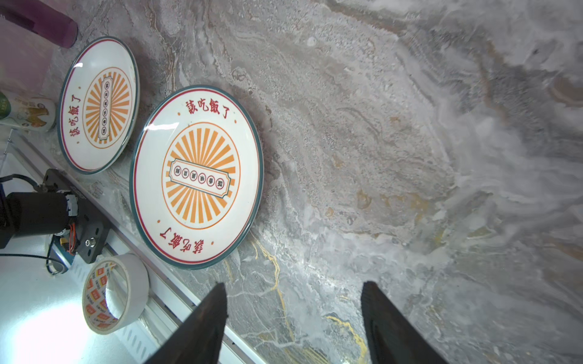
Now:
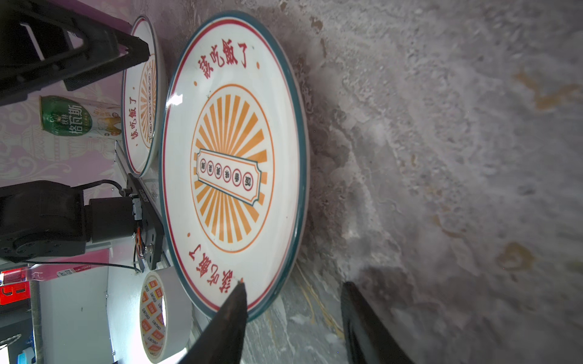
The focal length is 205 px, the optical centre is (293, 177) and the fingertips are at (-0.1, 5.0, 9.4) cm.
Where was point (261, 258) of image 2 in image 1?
[228, 229]
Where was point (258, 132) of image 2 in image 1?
[230, 156]
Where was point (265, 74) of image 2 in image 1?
[240, 127]
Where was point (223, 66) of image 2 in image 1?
[207, 111]
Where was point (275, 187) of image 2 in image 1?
[240, 187]
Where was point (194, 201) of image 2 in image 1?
[164, 196]
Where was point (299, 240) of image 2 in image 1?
[255, 215]
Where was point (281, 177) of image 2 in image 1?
[247, 183]
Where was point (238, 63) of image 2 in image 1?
[220, 114]
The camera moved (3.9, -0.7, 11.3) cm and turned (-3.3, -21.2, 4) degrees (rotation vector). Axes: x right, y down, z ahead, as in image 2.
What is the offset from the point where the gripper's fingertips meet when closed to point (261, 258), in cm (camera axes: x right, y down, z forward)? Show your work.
Same point in image 1: (228, 229)
Lens distortion: small
With the camera's turn undone = (228, 229) rotated by (3.3, 21.2, -4) degrees = (309, 216)
Disparity in x = 309 - 261 = 48 px
Pixels from centre = 309 - 293 = 16 px
Depth = (focal length * move right - pixels from centre * move ahead) / disparity = (205 * 3.9 - 16 * 11.3) / 48 = (799.5 - 180.8) / 48 = 618.7 / 48 = 12.9 cm
Right of the camera ~ -2.0 cm
Down from the camera ~ 4.8 cm
Offset = (right, down, depth) - fingertips = (-2.0, 4.8, 12.9) - (-0.1, 5.0, 9.4) = (-1.9, -0.2, 3.5) cm
Between the fingers? no
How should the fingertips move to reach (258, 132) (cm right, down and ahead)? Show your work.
Same point in image 1: (230, 156)
Lens distortion: small
With the camera's turn undone = (230, 156) rotated by (3.3, 21.2, -4) degrees = (306, 147)
Disparity in x = 306 - 258 = 48 px
Pixels from centre = 306 - 293 = 13 px
Depth = (focal length * move right - pixels from centre * move ahead) / disparity = (205 * 3.9 - 13 * 11.3) / 48 = (799.5 - 146.9) / 48 = 652.6 / 48 = 13.6 cm
Right of the camera ~ -2.3 cm
Down from the camera ~ -2.8 cm
Offset = (right, down, depth) - fingertips = (-2.3, -2.8, 13.6) - (-0.1, 5.0, 9.4) = (-2.2, -7.8, 4.2) cm
Between the fingers? no
